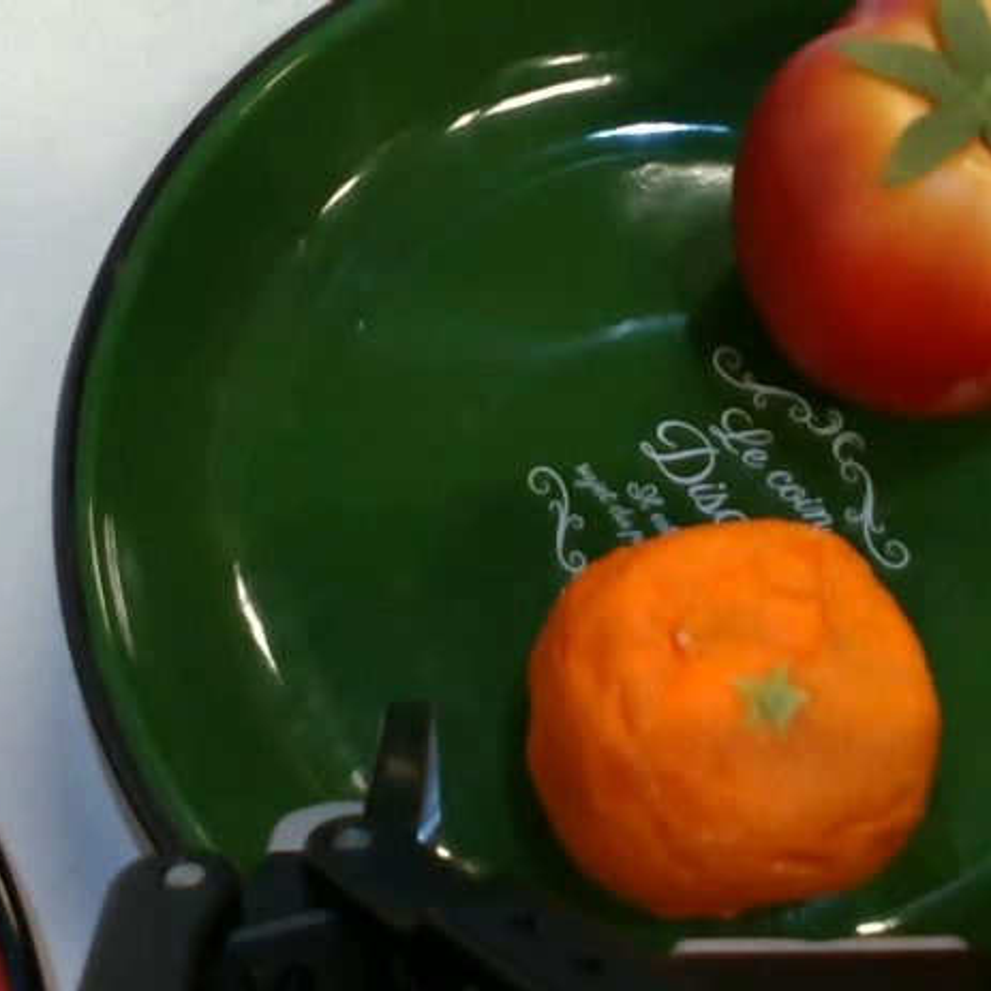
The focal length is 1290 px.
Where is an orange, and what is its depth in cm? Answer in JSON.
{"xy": [733, 737], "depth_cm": 18.1}
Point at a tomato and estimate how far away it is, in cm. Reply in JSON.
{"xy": [934, 294], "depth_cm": 20.3}
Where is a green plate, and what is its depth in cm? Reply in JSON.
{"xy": [420, 347], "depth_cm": 25.6}
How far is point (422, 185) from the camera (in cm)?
26.6
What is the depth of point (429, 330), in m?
0.257
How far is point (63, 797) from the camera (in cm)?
22.9
